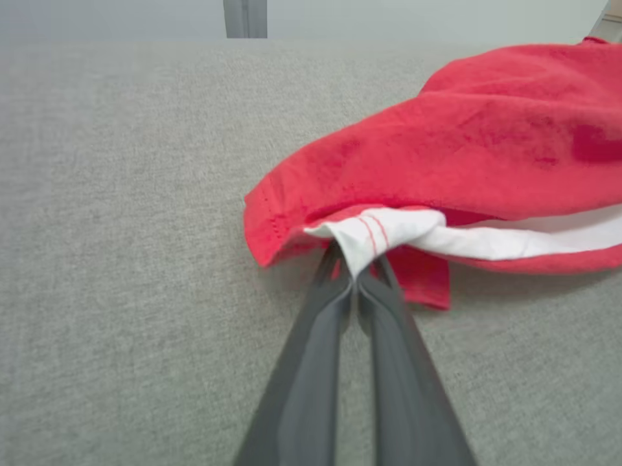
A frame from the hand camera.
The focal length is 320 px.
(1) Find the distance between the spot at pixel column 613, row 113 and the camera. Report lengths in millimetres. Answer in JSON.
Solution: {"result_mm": 137}
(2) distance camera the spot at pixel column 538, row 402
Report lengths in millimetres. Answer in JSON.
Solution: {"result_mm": 126}
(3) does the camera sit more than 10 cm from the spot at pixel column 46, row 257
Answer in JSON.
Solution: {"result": true}
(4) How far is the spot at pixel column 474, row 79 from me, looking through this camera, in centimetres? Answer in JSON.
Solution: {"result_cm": 16.7}
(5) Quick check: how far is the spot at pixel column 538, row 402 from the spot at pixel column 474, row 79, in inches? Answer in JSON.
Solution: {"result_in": 6.5}
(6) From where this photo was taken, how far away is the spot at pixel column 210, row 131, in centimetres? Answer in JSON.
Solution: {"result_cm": 20.4}
